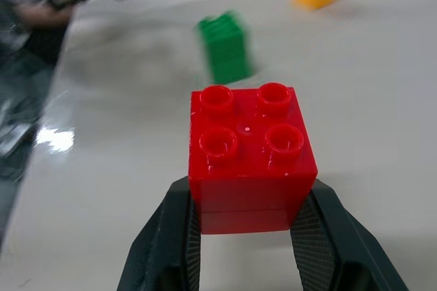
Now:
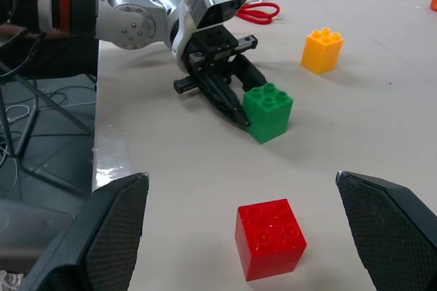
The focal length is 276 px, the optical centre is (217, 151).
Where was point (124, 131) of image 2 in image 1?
[74, 101]
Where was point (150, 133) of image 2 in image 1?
[100, 100]
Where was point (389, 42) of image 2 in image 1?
out of view
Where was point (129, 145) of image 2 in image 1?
[76, 115]
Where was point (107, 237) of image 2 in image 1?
on the gripper
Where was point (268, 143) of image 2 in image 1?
hidden
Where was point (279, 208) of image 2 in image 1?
moved
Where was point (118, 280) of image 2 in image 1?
on the gripper
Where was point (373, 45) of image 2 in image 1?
out of view
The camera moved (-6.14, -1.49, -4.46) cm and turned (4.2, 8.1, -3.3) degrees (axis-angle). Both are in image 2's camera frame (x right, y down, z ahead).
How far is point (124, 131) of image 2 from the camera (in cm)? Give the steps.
Match in image 1: (74, 101)
Lens distortion: small
Without the rotation = (74, 101) rotated by (-4.2, -8.1, 3.3) degrees = (25, 108)
Parallax in x = 25 − 124 = -99 px
Pixels from centre = 25 − 217 = -192 px
Depth = (focal length × move right − pixels from centre × move ahead) ÷ parallax = (276 × (-6.14) − (-192) × (-4.46)) ÷ (-99) = (-1694.64 − 856.32) ÷ (-99) = -2550.96 ÷ (-99) = 25.8 cm
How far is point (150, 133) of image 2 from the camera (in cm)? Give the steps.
Match in image 1: (100, 100)
Lens distortion: small
Without the rotation = (100, 100) rotated by (-4.2, -8.1, 3.3) degrees = (55, 110)
Parallax in x = 55 − 150 = -95 px
Pixels from centre = 55 − 217 = -162 px
Depth = (focal length × move right − pixels from centre × move ahead) ÷ parallax = (276 × (-6.14) − (-162) × (-4.46)) ÷ (-95) = (-1694.64 − 722.52) ÷ (-95) = -2417.16 ÷ (-95) = 25.4 cm
